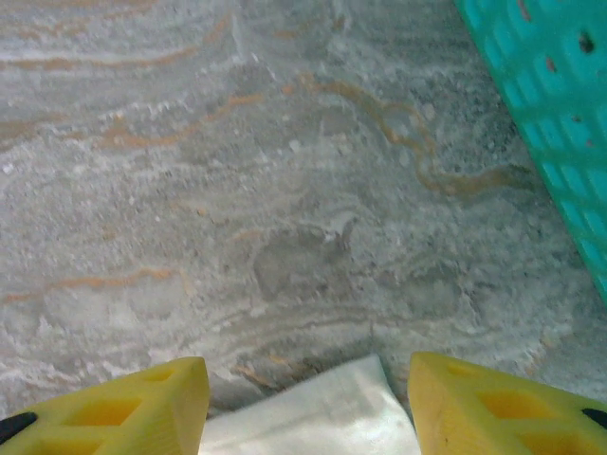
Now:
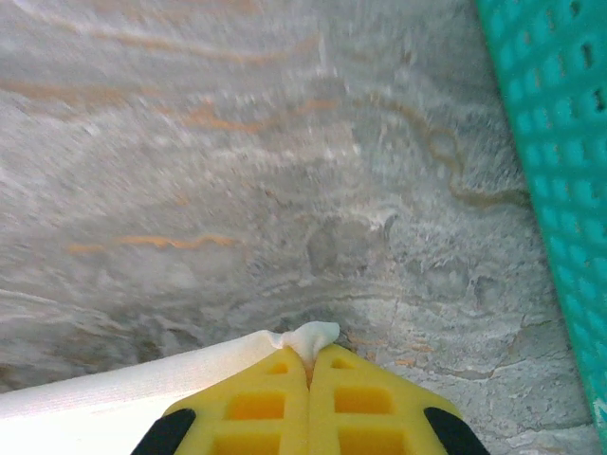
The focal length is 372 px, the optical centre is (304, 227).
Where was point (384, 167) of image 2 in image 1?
[331, 162]
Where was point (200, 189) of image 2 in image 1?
[126, 217]
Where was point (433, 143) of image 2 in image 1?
[389, 123]
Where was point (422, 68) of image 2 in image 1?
[361, 32]
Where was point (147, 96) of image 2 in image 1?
[56, 122]
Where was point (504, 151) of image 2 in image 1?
[484, 118]
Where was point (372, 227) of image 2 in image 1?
[327, 238]
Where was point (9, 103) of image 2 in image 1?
out of view
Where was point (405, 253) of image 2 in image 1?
[373, 264]
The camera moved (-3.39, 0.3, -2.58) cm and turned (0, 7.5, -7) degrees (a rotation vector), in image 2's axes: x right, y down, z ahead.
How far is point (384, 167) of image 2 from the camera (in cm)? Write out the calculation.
Same point in image 1: (331, 162)
Lens distortion: small
Without the rotation = (331, 162) rotated by (0, -7.5, 7) degrees = (290, 163)
Disparity in x = 290 - 384 = -94 px
Pixels from centre = 290 - 304 = -14 px
Depth = (focal length * move right - pixels from centre * move ahead) / disparity = (372 * (-3.39) - (-14) * (-2.58)) / (-94) = (-1261.08 - 36.12) / (-94) = -1297.2 / (-94) = 13.8 cm
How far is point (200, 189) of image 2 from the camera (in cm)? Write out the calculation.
Same point in image 1: (126, 217)
Lens distortion: small
Without the rotation = (126, 217) rotated by (0, -7.5, 7) degrees = (65, 190)
Disparity in x = 65 - 200 = -135 px
Pixels from centre = 65 - 304 = -239 px
Depth = (focal length * move right - pixels from centre * move ahead) / disparity = (372 * (-3.39) - (-239) * (-2.58)) / (-135) = (-1261.08 - 616.62) / (-135) = -1877.7 / (-135) = 13.9 cm
